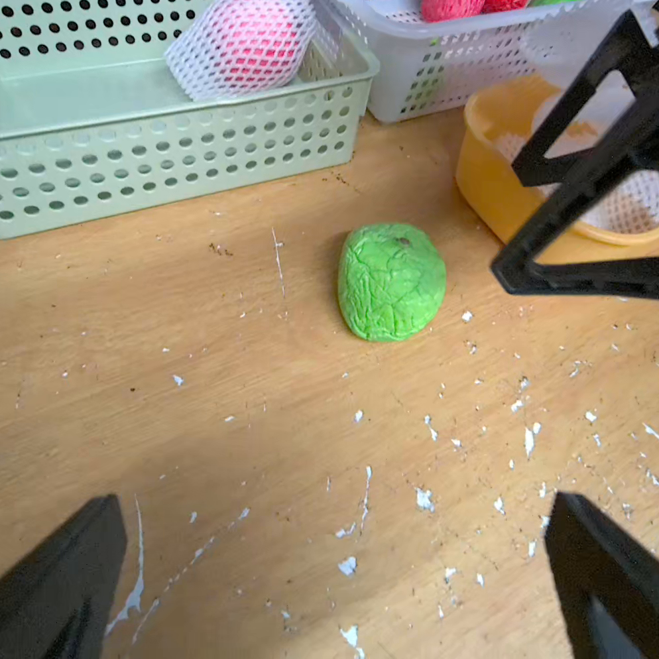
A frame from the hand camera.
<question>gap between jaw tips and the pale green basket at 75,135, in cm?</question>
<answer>about 25.2 cm</answer>
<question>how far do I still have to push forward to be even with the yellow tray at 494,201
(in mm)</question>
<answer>about 248 mm</answer>
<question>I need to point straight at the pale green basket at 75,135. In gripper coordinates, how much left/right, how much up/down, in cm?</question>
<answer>left 14.7 cm / up 3.4 cm</answer>
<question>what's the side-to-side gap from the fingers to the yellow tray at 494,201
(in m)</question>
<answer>right 0.122 m</answer>
